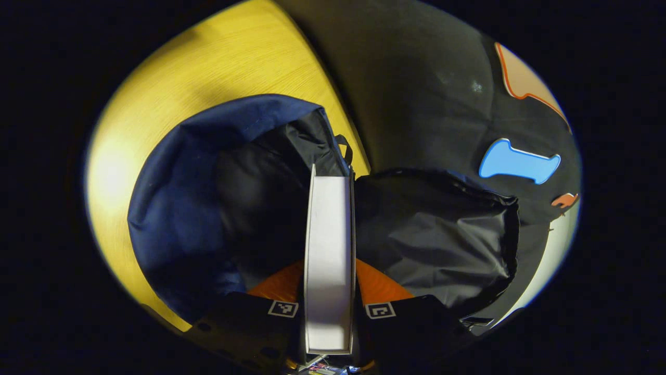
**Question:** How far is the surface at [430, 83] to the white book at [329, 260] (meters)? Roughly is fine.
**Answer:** 0.30 m.

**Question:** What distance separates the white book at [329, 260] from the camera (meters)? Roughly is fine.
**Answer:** 0.11 m.

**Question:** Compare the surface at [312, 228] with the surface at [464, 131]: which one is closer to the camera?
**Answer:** The surface at [312, 228].

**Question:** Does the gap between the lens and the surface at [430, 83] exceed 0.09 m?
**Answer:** Yes.

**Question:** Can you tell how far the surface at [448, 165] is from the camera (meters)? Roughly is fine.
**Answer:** 0.33 m.

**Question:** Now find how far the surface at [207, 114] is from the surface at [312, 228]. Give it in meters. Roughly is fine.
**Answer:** 0.13 m.

